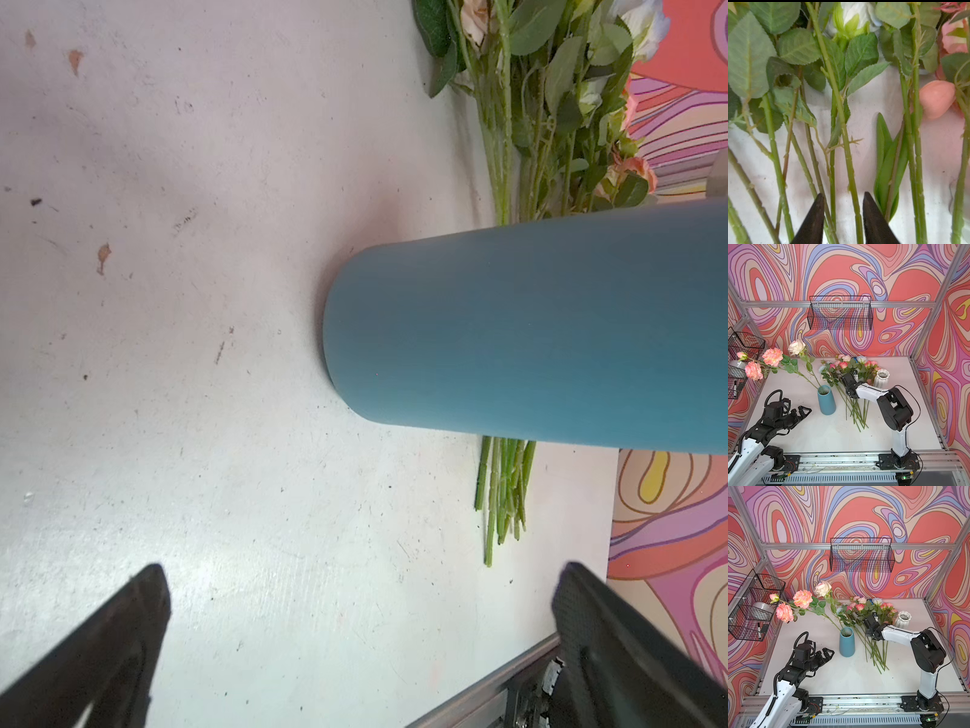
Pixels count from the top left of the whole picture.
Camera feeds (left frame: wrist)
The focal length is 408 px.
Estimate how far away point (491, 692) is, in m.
0.38
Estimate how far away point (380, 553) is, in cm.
26.6
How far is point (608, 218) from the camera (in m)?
0.14
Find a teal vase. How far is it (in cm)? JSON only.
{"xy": [626, 328], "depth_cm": 12.6}
